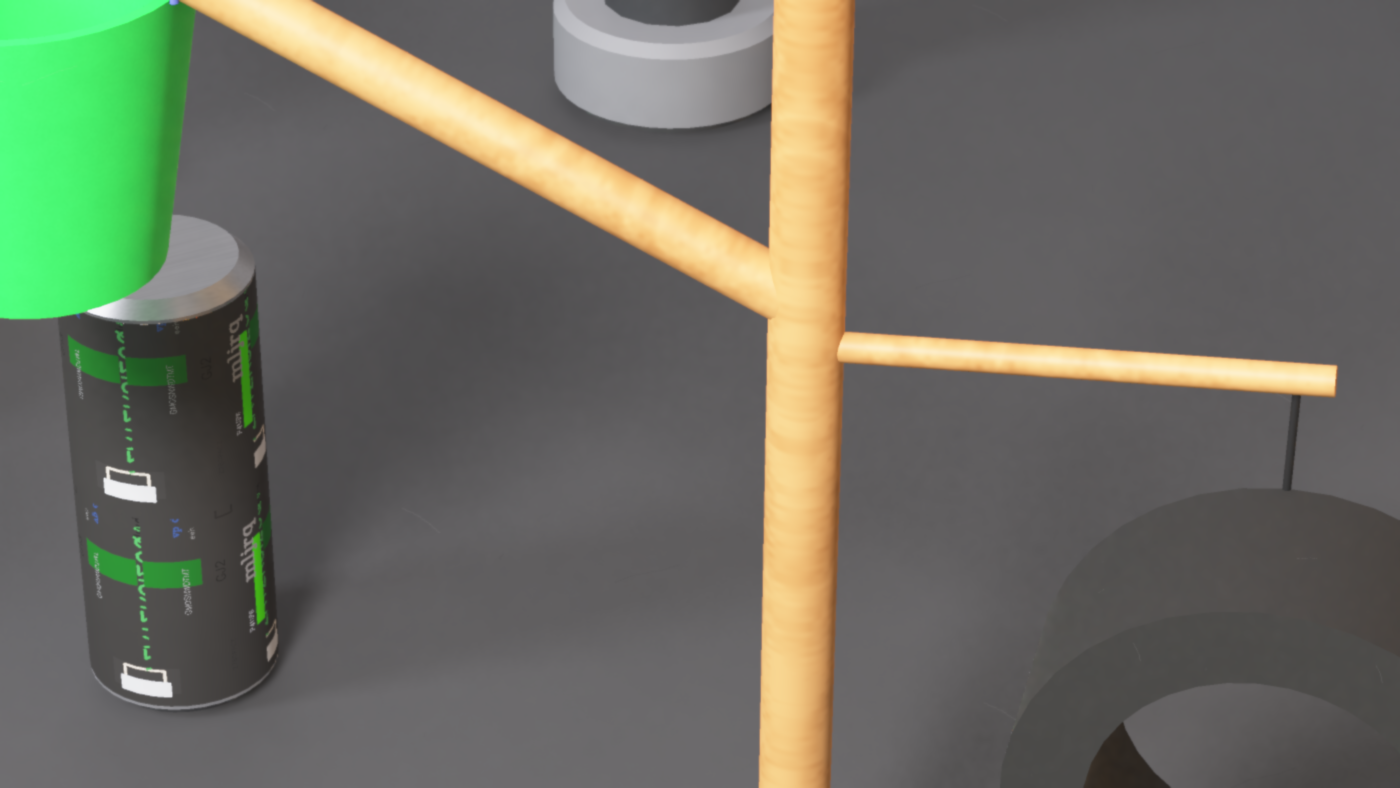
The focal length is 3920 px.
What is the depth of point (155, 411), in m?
1.035
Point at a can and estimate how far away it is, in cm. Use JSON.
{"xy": [174, 479], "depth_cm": 104.7}
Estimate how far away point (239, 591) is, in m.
1.076
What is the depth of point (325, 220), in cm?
132.7
